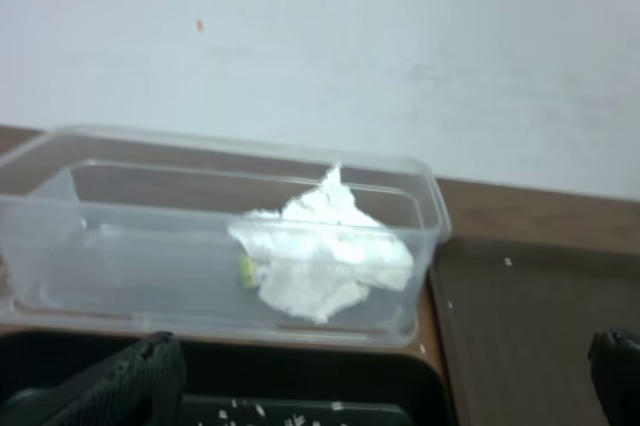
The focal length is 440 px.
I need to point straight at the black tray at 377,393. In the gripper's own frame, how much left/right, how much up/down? left 0.5 centimeters; down 16.9 centimeters
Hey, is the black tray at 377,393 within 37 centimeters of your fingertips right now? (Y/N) Y
